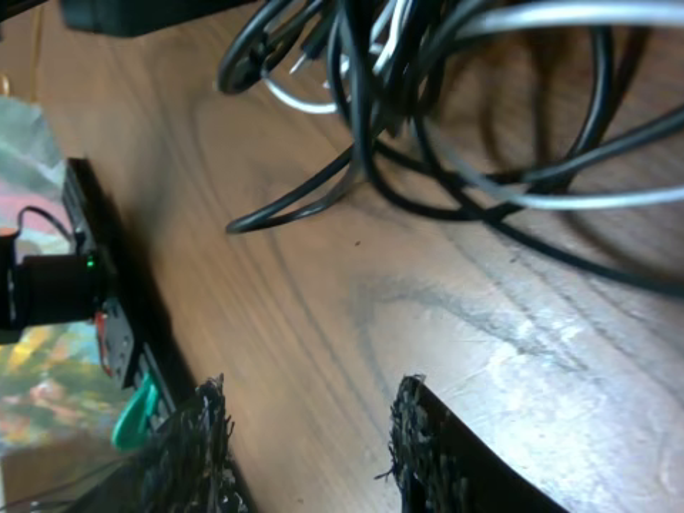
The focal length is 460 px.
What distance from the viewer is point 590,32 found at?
13.6 centimetres

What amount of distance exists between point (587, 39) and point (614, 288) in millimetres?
71

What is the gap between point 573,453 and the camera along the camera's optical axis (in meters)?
0.144

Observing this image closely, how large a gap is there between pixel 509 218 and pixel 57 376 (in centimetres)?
141.5

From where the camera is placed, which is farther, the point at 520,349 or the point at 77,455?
the point at 77,455

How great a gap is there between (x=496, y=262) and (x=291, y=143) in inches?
4.92

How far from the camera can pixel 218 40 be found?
288mm

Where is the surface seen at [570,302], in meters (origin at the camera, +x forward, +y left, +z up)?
(0.143, -0.067, -0.014)

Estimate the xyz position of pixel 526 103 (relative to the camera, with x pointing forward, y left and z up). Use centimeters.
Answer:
(15.0, -5.7, 4.8)

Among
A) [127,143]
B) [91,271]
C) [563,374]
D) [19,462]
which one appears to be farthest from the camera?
[19,462]

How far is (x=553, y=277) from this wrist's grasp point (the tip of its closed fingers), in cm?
9.4

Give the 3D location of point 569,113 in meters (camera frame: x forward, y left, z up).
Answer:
(0.141, -0.066, 0.042)

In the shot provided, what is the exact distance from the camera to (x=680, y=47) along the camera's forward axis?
0.402 ft

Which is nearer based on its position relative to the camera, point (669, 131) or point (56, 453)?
point (669, 131)

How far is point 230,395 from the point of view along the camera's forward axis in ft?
0.957

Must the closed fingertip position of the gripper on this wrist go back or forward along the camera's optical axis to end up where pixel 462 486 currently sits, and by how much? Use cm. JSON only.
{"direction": "back", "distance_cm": 3.5}

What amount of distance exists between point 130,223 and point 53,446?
1.359 meters

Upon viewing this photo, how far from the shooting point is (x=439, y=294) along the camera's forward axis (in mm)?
176

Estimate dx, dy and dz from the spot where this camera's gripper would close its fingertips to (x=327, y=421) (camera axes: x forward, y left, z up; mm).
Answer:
(130, -1, -45)

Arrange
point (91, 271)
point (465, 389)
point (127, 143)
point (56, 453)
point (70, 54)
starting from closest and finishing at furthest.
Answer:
point (465, 389) → point (91, 271) → point (127, 143) → point (70, 54) → point (56, 453)

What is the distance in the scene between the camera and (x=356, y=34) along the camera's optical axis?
0.120 meters

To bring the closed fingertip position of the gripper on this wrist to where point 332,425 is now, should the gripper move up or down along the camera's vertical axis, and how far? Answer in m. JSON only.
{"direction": "down", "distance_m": 0.046}

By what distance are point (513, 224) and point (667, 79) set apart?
0.054 m

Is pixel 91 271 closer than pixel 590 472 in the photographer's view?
No

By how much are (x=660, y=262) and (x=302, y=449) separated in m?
0.181

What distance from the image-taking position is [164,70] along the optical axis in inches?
13.80

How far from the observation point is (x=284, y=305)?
0.810 ft
